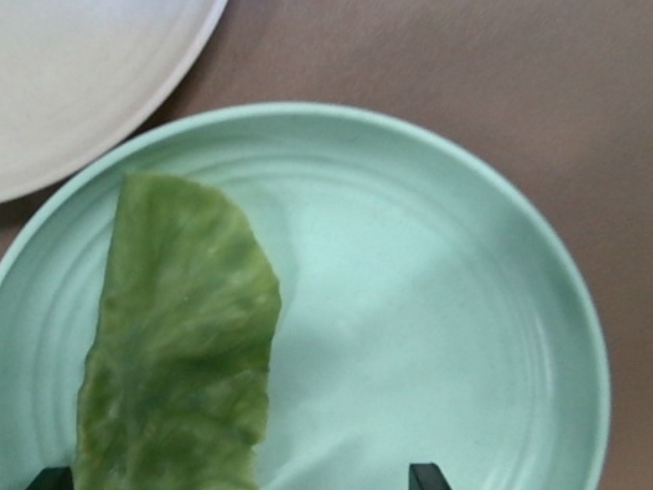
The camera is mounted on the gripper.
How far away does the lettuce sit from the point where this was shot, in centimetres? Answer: 17 centimeters.
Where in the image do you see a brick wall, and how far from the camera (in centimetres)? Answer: I don't see any brick wall in this image.
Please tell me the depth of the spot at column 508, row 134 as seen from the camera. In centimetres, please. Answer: 20 centimeters.
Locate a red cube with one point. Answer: I can't tell, because I don't see any red cube.
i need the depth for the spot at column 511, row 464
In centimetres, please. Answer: 20 centimeters.
